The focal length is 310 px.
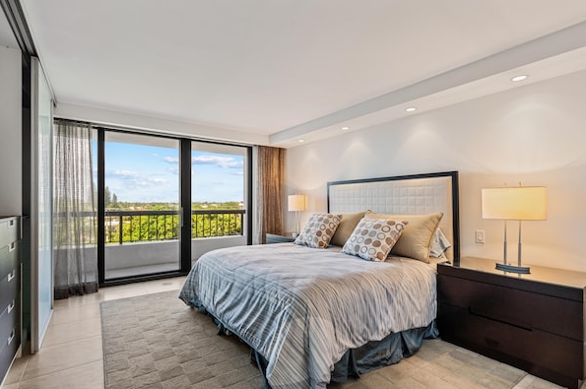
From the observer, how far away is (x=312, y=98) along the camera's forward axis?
363 centimetres

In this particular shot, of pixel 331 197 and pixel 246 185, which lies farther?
pixel 246 185

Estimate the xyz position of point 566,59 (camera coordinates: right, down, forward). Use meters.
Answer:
(2.02, -1.00, 2.25)

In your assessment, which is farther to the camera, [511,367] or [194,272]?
[194,272]

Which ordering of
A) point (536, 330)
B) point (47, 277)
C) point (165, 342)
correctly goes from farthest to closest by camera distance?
point (47, 277) > point (165, 342) > point (536, 330)

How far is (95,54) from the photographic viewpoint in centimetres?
260

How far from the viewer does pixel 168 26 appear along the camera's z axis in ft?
7.10

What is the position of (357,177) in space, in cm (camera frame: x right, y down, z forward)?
(94, -24, 447)

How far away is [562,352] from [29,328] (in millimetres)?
4088

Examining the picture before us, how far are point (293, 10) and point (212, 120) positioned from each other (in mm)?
2933

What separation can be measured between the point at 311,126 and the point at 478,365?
136 inches

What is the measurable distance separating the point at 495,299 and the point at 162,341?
9.16ft

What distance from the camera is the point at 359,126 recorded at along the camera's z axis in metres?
4.28

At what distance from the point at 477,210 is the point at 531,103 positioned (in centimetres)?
107

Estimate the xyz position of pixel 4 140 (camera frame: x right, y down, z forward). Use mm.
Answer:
(-2257, -423, 2422)

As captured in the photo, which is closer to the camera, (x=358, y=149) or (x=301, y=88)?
(x=301, y=88)

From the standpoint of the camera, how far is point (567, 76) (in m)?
2.50

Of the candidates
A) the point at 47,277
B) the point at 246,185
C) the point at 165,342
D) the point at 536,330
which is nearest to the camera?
the point at 536,330

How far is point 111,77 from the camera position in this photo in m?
3.04

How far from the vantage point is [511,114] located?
283 centimetres

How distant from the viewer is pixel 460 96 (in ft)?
10.0

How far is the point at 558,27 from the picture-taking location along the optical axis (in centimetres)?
212

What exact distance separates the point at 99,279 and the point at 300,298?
3.79 metres
